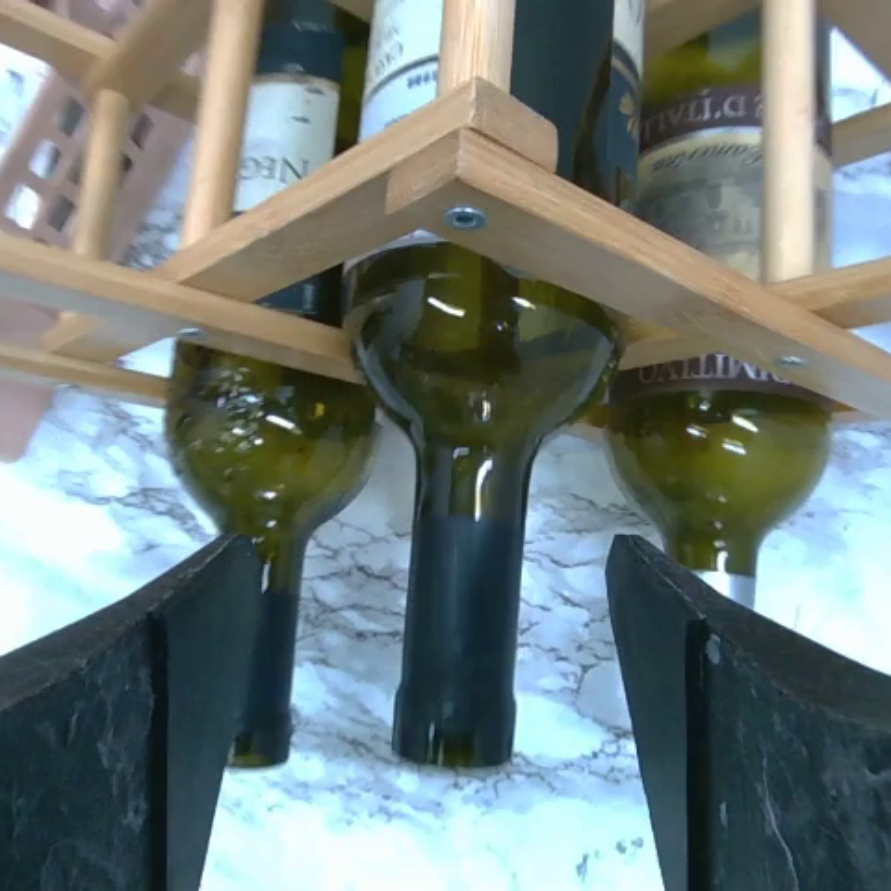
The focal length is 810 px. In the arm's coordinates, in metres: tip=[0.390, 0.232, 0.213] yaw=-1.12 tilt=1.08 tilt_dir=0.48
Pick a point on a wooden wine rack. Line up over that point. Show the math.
Wooden wine rack: at (461, 158)
Where the gripper would land: (451, 566)
Offset right in the picture ≈ 0.008 m
Offset up in the picture ≈ 0.055 m
Picture right, in the arm's axes = (cos(yaw), sin(yaw)) = (cos(-1.12), sin(-1.12)) = (0.436, -0.900)
Picture up, in the arm's axes = (-sin(yaw), cos(yaw)) = (0.900, 0.436)
Move = offset right × picture right + offset up × picture up = 0.008 × (0.436, -0.900) + 0.055 × (0.900, 0.436) = (0.053, 0.017) m
New position = tip + move = (0.390, 0.232) + (0.053, 0.017) = (0.443, 0.249) m
Length of the move = √(0.053² + 0.017²) = 0.056 m
Lined up to begin with (within 0.02 m)? 0.056 ≥ 0.02, so no
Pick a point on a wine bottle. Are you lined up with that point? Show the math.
Wine bottle: at (483, 348)
Where the gripper would land: (451, 566)
Offset right in the picture ≈ 0.008 m
Offset up in the picture ≈ 0.049 m
Picture right, in the arm's axes = (cos(yaw), sin(yaw)) = (cos(-1.12), sin(-1.12)) = (0.436, -0.900)
Picture up, in the arm's axes = (-sin(yaw), cos(yaw)) = (0.900, 0.436)
Move = offset right × picture right + offset up × picture up = 0.008 × (0.436, -0.900) + 0.049 × (0.900, 0.436) = (0.048, 0.014) m
New position = tip + move = (0.390, 0.232) + (0.048, 0.014) = (0.438, 0.246) m
Length of the move = √(0.048² + 0.014²) = 0.050 m
Lined up (within 0.02 m)? 0.050 ≥ 0.02, so no
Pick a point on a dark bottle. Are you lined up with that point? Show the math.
Dark bottle: at (717, 431)
Where the gripper would land: (451, 566)
Offset right in the picture ≈ 0.078 m
Offset up in the picture ≈ 0.043 m
Picture right, in the arm's axes = (cos(yaw), sin(yaw)) = (cos(-1.12), sin(-1.12)) = (0.436, -0.900)
Picture up, in the arm's axes = (-sin(yaw), cos(yaw)) = (0.900, 0.436)
Move = offset right × picture right + offset up × picture up = 0.078 × (0.436, -0.900) + 0.043 × (0.900, 0.436) = (0.073, -0.051) m
New position = tip + move = (0.390, 0.232) + (0.073, -0.051) = (0.463, 0.181) m
Length of the move = √(0.073² + (-0.051)²) = 0.089 m
Lined up (within 0.02 m)? 0.089 ≥ 0.02, so no
